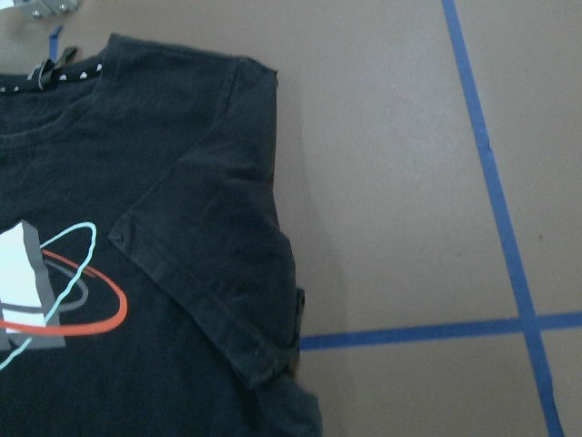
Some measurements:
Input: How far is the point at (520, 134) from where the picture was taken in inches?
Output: 12.4 inches
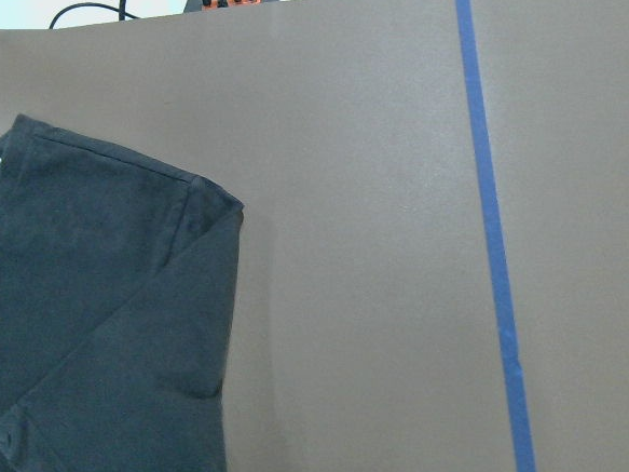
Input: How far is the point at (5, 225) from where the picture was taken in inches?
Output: 13.5 inches
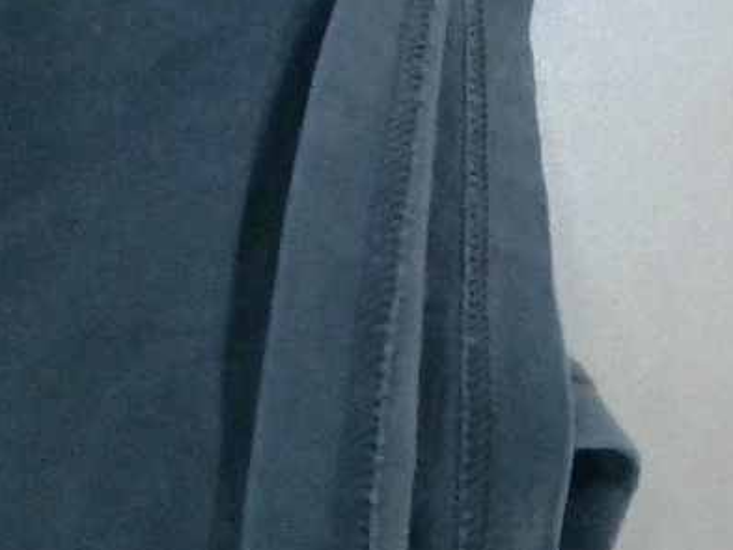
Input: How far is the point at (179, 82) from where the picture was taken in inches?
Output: 7.0 inches
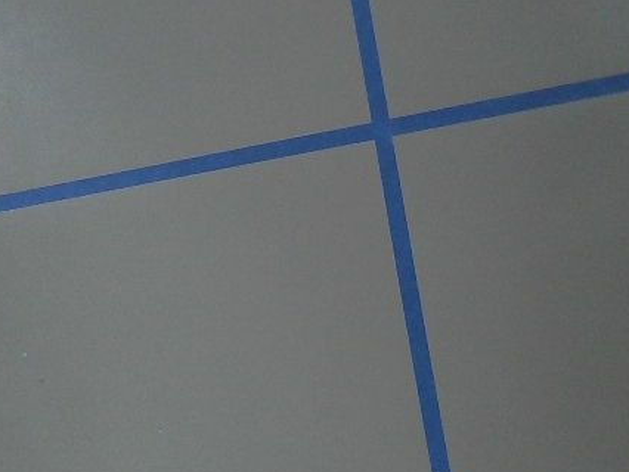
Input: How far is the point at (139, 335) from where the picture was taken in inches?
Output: 15.6 inches
